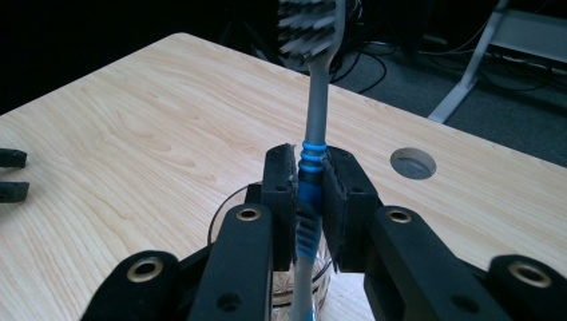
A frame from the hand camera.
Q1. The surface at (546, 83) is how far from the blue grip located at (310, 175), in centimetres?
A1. 194.4

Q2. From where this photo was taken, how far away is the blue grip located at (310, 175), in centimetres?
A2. 9.6

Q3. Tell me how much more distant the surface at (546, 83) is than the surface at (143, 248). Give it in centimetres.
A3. 118.0

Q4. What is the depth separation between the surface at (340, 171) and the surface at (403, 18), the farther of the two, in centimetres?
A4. 147.0

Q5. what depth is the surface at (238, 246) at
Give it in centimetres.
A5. 6.2

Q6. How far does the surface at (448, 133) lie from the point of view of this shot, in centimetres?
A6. 36.0

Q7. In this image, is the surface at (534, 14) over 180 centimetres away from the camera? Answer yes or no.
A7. No.

